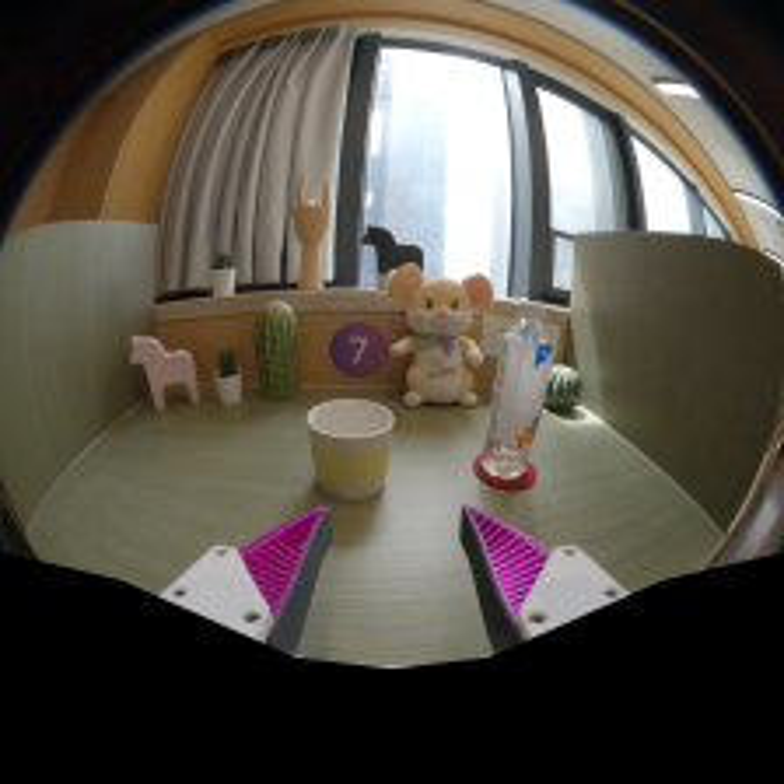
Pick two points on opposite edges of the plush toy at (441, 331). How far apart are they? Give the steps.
True size ≈ 21.7 cm
Edges: (441, 281), (441, 400)
Size in pixels = 400 − 281 = 119 px
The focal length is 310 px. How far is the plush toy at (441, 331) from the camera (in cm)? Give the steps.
Depth = focal length × true size / size in pixels = 310 × 21.7 / 119 = 56.5 cm
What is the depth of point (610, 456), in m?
0.401
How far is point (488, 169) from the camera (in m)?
1.047
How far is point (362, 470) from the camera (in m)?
0.304
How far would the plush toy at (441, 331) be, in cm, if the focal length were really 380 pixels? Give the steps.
Depth = focal length × true size / size in pixels = 380 × 21.7 / 119 = 69.3 cm
